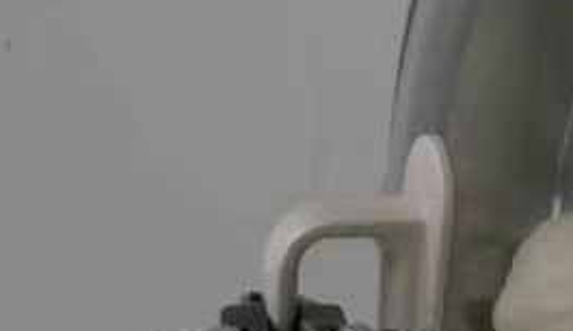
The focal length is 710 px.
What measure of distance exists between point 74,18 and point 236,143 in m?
0.142

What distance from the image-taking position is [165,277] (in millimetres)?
500

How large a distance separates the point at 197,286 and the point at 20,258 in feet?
0.415

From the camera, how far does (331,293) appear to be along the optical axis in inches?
20.16

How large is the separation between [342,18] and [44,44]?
208mm

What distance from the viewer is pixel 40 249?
49.2 centimetres

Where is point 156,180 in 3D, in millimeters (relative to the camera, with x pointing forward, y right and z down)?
(495, -92, 10)

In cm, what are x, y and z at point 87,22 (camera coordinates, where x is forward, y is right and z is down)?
(48.2, -13.8, -9.9)

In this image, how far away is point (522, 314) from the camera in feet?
0.887

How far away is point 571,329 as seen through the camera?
240 millimetres

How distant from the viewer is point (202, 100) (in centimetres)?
49.3

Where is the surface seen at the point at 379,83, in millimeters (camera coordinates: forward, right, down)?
(502, 64, -58)

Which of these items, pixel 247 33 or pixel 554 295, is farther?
pixel 247 33

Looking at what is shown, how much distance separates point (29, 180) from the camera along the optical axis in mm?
488

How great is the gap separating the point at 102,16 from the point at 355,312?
274 mm

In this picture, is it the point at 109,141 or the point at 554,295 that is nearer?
the point at 554,295

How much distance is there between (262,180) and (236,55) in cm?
8.9

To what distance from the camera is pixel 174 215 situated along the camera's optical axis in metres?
0.497

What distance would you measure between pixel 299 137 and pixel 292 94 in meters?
0.030

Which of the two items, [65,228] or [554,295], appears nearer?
[554,295]

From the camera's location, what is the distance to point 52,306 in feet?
1.626
